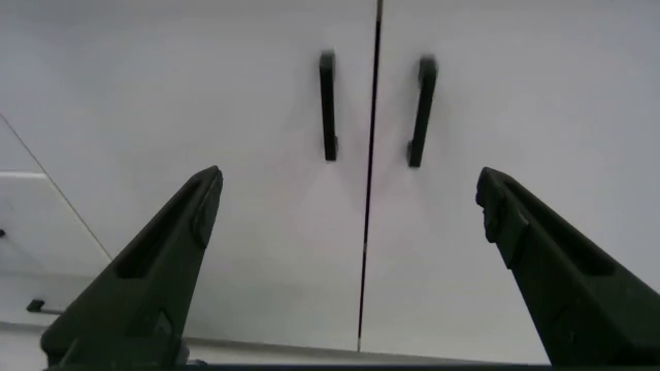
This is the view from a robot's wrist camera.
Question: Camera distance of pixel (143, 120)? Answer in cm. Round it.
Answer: 34 cm from the camera.

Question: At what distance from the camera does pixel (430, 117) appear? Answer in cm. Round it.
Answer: Its depth is about 31 cm.

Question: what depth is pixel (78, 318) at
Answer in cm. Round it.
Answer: That's 6 cm.

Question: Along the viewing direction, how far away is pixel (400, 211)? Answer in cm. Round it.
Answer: It's 39 cm away.

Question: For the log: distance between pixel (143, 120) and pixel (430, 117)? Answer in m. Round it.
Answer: About 0.28 m.

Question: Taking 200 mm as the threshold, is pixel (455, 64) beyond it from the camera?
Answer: yep

